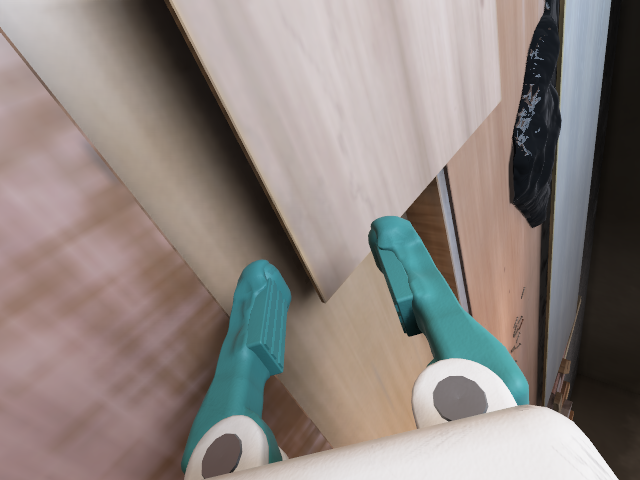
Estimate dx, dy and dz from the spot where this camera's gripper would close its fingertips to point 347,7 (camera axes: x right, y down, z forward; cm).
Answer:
(1.0, -11.9, 2.2)

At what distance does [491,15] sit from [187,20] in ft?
0.874

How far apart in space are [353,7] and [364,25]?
10 millimetres

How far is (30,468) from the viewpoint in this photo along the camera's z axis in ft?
0.311

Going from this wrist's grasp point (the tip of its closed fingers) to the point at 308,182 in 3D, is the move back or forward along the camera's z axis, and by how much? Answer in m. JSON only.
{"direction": "forward", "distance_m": 0.022}

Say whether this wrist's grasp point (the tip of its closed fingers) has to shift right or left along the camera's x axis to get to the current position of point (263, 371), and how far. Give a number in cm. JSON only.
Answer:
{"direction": "left", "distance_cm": 2.0}

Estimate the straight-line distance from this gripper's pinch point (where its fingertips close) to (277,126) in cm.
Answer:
6.0

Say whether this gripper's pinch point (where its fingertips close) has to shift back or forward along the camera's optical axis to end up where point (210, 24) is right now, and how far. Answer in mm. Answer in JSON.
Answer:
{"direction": "back", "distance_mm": 19}

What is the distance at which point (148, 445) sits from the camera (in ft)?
0.390

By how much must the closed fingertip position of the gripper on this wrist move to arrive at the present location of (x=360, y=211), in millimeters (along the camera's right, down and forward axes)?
(20, -25, 52)

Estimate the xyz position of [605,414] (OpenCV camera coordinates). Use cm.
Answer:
(235.0, 143.6, 254.0)

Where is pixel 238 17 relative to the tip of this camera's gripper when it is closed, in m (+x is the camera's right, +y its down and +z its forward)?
(-0.032, -0.089, -0.012)

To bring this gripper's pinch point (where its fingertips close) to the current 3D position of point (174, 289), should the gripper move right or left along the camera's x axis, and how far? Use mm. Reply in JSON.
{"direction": "left", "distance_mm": 58}

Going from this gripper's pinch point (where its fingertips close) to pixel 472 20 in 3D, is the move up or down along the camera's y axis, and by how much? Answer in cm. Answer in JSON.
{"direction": "up", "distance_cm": 17.5}

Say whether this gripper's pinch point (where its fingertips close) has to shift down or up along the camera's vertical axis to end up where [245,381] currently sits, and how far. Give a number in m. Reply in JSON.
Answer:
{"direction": "down", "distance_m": 0.029}

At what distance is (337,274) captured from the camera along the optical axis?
0.169m

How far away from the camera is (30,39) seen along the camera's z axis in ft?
0.353

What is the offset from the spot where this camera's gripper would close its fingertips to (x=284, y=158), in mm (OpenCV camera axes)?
(-18, -44, 10)

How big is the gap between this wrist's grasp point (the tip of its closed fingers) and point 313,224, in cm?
3.3
